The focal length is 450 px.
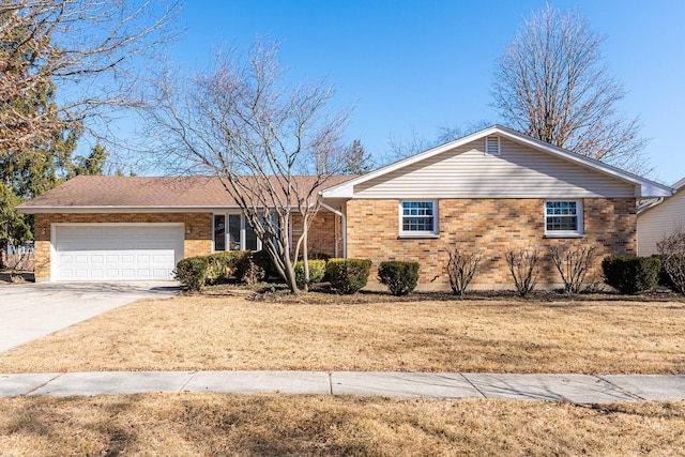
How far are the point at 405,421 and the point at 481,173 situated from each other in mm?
10806

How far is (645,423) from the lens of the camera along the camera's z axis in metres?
3.81

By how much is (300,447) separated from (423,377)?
2215mm

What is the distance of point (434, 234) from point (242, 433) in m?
10.5

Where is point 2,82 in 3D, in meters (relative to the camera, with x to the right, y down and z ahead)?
(-4.50, -1.93, 5.91)

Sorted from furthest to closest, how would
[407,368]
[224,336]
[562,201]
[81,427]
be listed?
[562,201] → [224,336] → [407,368] → [81,427]

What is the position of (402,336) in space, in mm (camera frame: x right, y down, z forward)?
(985, 1760, 7270)

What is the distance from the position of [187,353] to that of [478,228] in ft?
31.8

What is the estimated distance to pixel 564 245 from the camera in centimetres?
1342

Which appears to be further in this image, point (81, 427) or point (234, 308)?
point (234, 308)

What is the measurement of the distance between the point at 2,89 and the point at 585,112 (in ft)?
84.5

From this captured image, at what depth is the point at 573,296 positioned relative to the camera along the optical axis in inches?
469

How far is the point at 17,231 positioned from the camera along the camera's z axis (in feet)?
65.5

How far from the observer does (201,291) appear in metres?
13.3

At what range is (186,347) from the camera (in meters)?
6.55

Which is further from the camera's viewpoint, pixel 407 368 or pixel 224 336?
pixel 224 336

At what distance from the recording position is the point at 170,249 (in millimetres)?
17609

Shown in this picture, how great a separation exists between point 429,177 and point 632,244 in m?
6.44

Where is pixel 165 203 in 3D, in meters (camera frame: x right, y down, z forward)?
(-6.83, -0.95, 17.22)

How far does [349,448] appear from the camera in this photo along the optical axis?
331 cm

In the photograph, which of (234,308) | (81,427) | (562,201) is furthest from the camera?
(562,201)

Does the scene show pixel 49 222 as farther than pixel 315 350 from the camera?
Yes

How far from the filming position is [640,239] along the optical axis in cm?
2248
